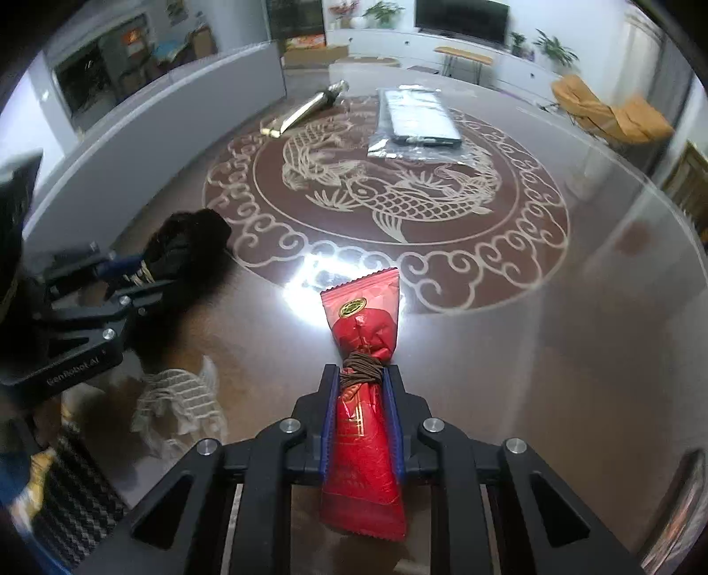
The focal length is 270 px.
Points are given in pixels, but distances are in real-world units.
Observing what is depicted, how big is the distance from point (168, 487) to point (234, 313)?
0.141m

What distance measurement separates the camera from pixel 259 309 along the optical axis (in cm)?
17.8

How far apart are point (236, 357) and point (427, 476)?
13.8 cm

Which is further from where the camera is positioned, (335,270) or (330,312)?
(335,270)

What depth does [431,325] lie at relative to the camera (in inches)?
6.82

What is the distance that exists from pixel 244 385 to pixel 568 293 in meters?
0.254

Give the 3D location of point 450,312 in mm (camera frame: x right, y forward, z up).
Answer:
(62, 177, -5)

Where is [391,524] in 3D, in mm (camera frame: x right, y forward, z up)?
(14, 86, -90)

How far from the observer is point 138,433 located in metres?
0.135

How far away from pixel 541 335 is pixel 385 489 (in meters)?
0.152

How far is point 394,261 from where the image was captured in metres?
0.197

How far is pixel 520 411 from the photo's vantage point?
0.143 m

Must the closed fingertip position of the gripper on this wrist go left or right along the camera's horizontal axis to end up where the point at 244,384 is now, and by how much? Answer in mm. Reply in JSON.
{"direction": "left", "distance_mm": 71}

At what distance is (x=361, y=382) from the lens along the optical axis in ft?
0.382

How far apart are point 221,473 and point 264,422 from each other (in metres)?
0.085

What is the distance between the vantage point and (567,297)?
179mm

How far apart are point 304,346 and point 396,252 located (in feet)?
0.315

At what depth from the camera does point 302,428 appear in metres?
0.077

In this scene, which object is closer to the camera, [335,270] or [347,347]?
[347,347]

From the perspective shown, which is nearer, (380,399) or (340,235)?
(380,399)

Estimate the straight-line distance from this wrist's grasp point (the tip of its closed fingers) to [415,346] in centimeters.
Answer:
5.3

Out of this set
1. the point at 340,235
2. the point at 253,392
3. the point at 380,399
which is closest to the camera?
the point at 380,399

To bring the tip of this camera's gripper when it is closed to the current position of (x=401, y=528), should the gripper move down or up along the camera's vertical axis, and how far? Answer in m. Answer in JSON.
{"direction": "down", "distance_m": 0.057}

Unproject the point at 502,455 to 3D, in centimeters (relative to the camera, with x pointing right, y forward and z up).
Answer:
(4.3, 6.5, -4.5)

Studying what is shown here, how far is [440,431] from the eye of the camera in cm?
7.7

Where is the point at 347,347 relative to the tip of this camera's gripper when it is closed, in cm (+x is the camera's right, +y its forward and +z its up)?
(-0.7, 0.7, 1.6)

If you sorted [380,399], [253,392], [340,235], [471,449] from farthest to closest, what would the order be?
[340,235]
[253,392]
[380,399]
[471,449]
